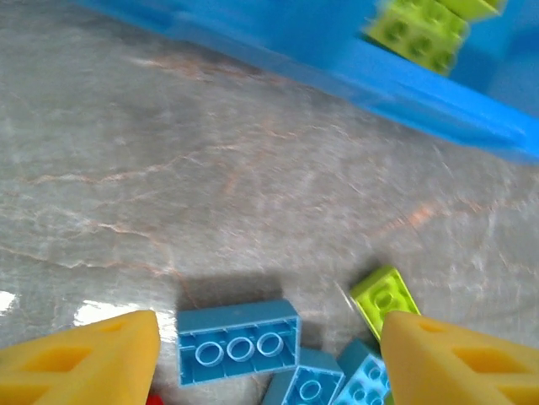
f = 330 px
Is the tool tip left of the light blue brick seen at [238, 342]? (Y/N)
N
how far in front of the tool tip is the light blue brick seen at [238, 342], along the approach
5.5 centimeters
